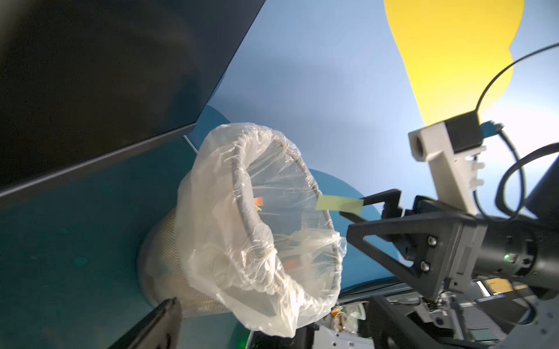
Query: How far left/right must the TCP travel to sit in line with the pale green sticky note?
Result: I'd say 0.106 m to the right.
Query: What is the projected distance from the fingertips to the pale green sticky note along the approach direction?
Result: Something like 0.157 m.
